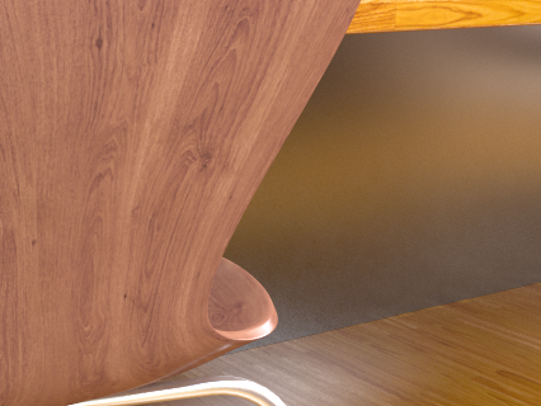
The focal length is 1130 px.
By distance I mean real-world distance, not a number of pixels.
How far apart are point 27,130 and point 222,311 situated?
0.26m

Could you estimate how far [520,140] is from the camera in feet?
6.85

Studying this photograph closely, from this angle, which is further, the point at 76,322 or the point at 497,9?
the point at 497,9

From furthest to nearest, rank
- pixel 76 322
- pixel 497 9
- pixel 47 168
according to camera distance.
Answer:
1. pixel 497 9
2. pixel 76 322
3. pixel 47 168

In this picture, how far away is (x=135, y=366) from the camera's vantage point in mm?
636

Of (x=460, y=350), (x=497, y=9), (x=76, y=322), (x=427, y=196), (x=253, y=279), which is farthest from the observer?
(x=427, y=196)

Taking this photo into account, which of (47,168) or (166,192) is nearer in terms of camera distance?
(47,168)

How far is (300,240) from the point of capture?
1.83 m

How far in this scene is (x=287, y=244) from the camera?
5.97ft

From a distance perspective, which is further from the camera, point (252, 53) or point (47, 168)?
point (252, 53)

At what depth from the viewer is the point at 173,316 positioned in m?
0.64

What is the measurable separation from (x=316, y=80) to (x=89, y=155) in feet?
0.50

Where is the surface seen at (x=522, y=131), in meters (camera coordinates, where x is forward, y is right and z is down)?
(2.09, 0.46, -0.13)

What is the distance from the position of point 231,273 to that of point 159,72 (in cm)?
26

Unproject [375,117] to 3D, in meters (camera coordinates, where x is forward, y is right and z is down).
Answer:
(1.88, 0.17, -0.14)

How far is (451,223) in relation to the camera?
203 cm

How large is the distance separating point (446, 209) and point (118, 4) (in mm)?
1520

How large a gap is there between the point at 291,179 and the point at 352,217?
15 centimetres

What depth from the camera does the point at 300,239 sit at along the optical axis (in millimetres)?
1832

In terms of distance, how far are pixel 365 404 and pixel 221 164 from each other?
1029 millimetres

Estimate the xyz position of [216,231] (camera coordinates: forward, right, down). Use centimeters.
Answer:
(64, -3, 2)

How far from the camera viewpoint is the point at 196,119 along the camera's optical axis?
60 cm

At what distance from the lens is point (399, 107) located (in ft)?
6.24
